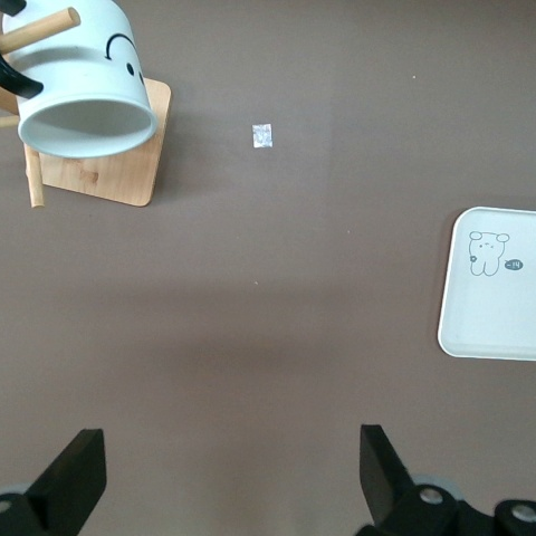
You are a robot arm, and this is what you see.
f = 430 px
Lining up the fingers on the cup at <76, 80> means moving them 0.109m left and 0.175m up.
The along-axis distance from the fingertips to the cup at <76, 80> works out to 0.126m.
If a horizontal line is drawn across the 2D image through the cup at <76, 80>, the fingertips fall below it.
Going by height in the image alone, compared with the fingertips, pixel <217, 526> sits lower.
